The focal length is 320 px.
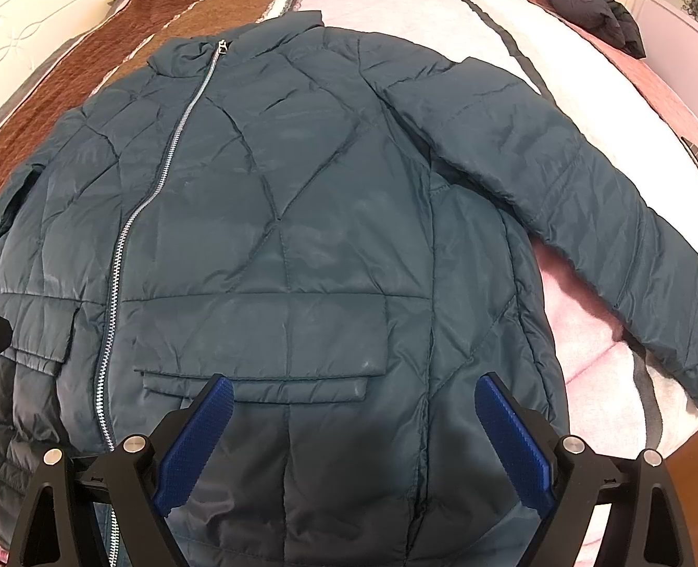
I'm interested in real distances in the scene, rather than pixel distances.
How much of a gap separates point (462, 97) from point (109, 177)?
0.325m

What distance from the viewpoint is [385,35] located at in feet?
1.000

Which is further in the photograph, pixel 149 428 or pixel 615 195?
pixel 615 195

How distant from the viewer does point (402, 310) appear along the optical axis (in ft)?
0.562

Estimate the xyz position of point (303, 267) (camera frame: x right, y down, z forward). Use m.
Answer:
(-0.025, -0.009, 0.178)

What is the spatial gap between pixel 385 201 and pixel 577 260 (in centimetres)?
14.1

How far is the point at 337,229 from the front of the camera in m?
0.188

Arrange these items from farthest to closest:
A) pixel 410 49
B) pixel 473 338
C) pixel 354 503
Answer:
pixel 410 49 → pixel 473 338 → pixel 354 503

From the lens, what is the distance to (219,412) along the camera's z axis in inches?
3.86

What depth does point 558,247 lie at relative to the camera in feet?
0.606

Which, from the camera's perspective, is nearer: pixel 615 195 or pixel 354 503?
pixel 354 503

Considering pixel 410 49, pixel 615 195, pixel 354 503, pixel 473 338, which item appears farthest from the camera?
pixel 410 49

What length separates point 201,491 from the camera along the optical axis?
13.7cm

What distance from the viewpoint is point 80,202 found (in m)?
0.213

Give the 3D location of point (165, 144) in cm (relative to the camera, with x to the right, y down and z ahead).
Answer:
(-17.3, -13.4, 25.1)

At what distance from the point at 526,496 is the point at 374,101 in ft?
0.945

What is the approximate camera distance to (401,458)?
0.139m

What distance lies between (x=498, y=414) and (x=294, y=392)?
0.330 ft

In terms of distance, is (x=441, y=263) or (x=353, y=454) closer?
(x=353, y=454)

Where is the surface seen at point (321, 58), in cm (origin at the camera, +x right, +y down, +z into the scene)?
(-3.1, -24.8, 29.1)

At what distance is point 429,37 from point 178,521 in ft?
1.908

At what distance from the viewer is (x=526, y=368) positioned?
0.507 feet

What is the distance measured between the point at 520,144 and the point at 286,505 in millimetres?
284
